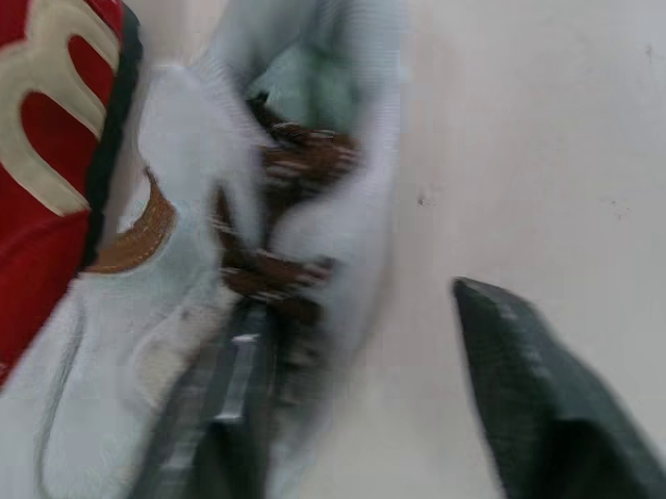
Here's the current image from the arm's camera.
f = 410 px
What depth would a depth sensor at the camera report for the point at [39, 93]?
14.1 cm
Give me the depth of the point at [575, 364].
6.7 cm
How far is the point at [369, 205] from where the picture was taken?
8.5 cm
